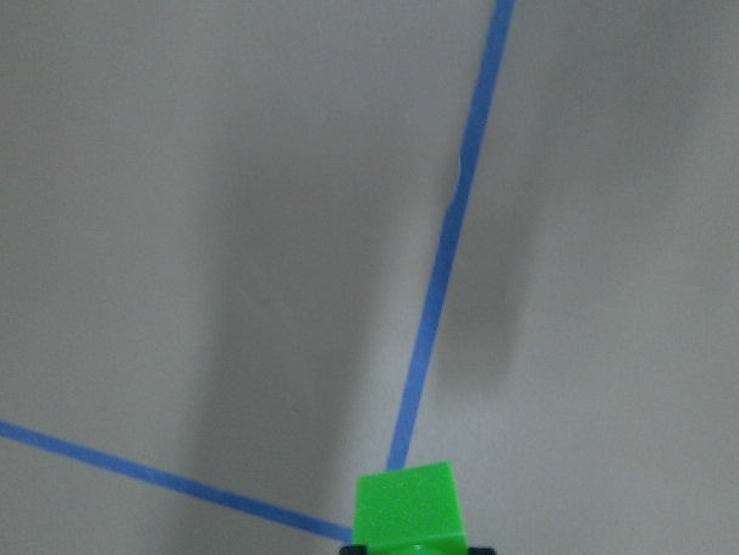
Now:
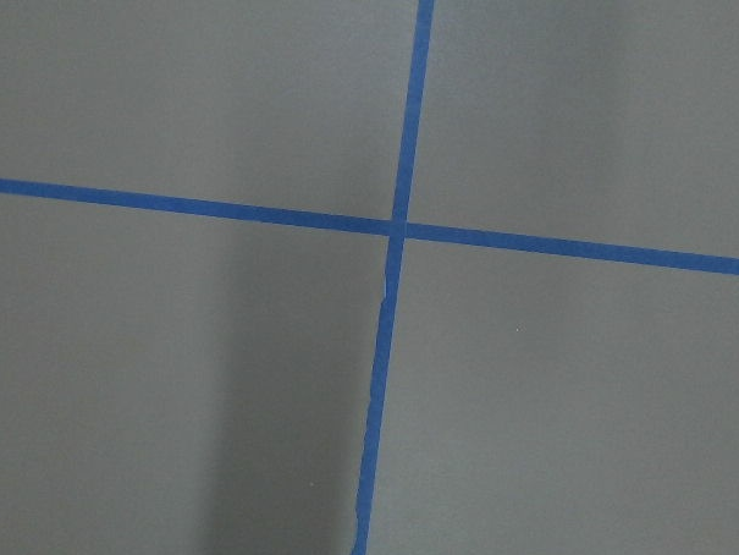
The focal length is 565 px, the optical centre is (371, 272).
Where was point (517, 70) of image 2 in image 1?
out of view
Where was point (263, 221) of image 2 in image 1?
out of view
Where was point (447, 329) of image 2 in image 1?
out of view
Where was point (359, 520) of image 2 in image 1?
[458, 149]
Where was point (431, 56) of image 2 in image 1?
out of view
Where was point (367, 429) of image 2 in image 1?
[482, 30]
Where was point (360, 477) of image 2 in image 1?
[466, 94]
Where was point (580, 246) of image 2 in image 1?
out of view
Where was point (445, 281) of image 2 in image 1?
out of view
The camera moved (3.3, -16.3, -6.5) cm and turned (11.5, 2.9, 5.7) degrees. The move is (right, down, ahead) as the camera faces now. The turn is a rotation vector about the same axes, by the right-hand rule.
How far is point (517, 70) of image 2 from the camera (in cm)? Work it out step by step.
Same point in image 1: out of view, so can't triangulate
Depth by eye: about 35.7 cm
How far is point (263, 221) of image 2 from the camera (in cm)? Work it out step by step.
Same point in image 1: out of view, so can't triangulate
Depth by eye: about 36.9 cm
